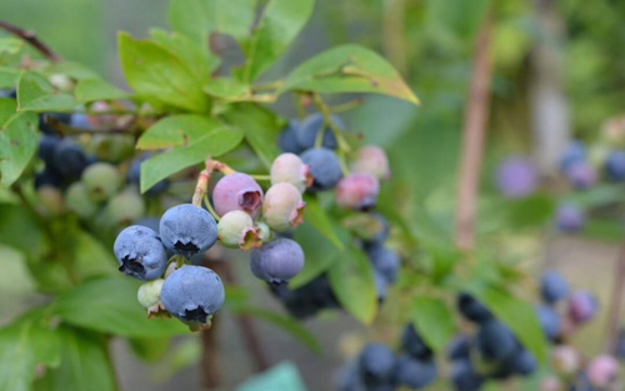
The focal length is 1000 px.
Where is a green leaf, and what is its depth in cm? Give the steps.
Pixel: (348, 74)
Opposite edges: (291, 71), (404, 81)
Size in pixels = sqrt((404 - 291)**2 + (81 - 71)**2) = 113 px
Actual size ~ 3.1 cm
Distance = focal length * actual size / size in pixels = 1000 * 3.1 / 113 = 27.4 cm
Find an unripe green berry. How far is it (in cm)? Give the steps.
Pixel: (101, 180)
Opposite edges: (98, 201), (104, 163)
Size in pixels = sqrt((104 - 98)**2 + (201 - 163)**2) = 38 px
Actual size ~ 1.1 cm
Distance = focal length * actual size / size in pixels = 1000 * 1.1 / 38 = 28.9 cm
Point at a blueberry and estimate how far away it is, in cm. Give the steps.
Pixel: (193, 294)
Opposite edges: (160, 295), (224, 292)
Size in pixels = sqrt((224 - 160)**2 + (295 - 292)**2) = 64 px
Actual size ~ 1.4 cm
Distance = focal length * actual size / size in pixels = 1000 * 1.4 / 64 = 21.9 cm
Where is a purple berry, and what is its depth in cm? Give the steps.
Pixel: (278, 260)
Opposite edges: (251, 269), (303, 252)
Size in pixels = sqrt((303 - 251)**2 + (269 - 252)**2) = 55 px
Actual size ~ 1.3 cm
Distance = focal length * actual size / size in pixels = 1000 * 1.3 / 55 = 23.6 cm
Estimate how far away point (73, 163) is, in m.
0.292
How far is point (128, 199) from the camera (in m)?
0.289
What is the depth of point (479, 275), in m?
0.346
